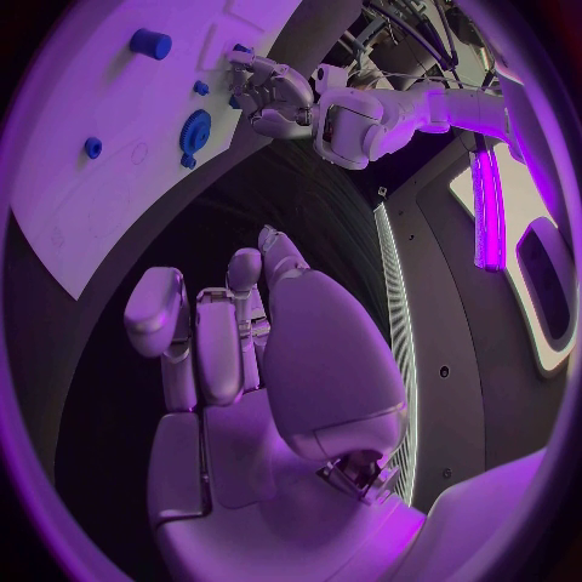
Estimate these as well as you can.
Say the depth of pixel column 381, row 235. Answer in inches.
Pixel column 381, row 235 sits about 88.5in away.
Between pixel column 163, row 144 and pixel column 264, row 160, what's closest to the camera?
Pretty sure it's pixel column 163, row 144.
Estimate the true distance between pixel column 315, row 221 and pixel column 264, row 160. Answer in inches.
~21.6in
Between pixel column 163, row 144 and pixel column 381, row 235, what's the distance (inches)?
107.0in
